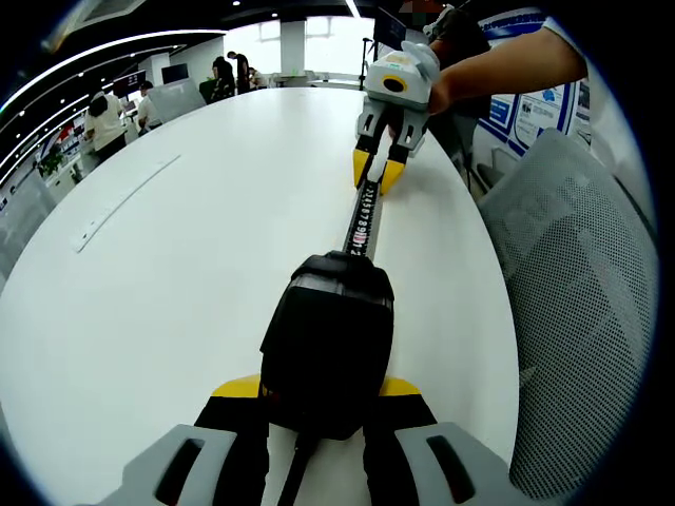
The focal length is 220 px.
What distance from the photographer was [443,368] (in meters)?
0.137

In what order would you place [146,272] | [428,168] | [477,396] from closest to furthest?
[477,396] → [146,272] → [428,168]

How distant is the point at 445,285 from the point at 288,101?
36.15 inches

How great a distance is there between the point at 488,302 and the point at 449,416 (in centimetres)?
11.7

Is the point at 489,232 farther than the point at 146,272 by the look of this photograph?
Yes

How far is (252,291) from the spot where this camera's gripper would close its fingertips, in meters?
0.094

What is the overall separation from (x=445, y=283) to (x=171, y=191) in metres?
0.383

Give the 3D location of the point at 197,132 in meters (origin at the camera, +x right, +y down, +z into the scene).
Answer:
(-0.370, -0.390, 0.488)

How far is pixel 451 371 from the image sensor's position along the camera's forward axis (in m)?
0.135

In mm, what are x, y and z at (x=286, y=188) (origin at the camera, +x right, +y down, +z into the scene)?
(-50, -100, 270)

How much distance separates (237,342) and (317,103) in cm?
86.4

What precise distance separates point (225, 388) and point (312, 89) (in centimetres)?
155.5

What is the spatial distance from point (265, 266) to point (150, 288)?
12.0cm

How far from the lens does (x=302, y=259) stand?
196 mm

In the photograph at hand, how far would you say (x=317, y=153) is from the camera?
348 mm

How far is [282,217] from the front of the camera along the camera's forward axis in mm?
232

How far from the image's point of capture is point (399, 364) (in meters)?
0.141

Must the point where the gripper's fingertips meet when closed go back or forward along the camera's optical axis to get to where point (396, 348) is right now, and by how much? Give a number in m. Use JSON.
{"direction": "forward", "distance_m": 0.033}

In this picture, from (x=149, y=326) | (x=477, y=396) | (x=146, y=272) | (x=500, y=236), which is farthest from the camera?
(x=500, y=236)

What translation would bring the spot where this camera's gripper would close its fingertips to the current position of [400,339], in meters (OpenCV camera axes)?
(0.051, -0.005, 0.037)

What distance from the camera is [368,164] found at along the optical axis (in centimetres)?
26.0

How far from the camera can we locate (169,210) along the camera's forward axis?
0.798 feet

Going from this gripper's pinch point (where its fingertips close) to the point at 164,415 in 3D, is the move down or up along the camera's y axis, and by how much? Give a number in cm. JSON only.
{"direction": "down", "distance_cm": 4.8}

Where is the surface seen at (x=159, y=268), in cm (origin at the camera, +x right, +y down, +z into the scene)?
(-16.7, 0.2, 18.3)

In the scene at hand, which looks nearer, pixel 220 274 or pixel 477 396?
pixel 477 396

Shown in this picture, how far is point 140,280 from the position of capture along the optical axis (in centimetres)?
17.2
